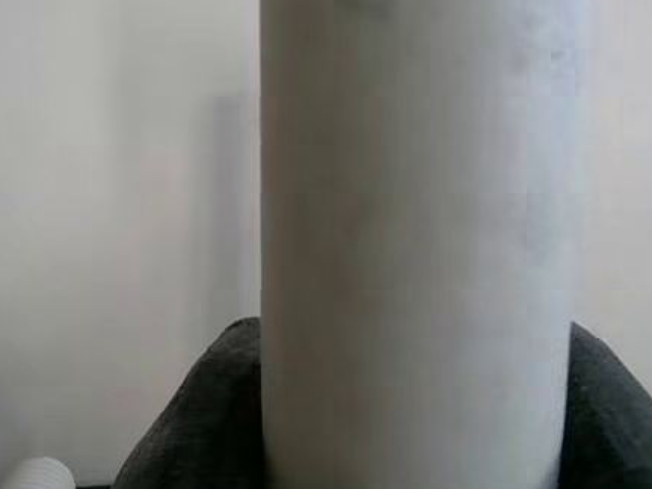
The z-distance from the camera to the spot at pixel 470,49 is 53 mm.
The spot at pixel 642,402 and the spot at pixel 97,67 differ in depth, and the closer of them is the spot at pixel 642,402.
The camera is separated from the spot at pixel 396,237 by 55 mm.
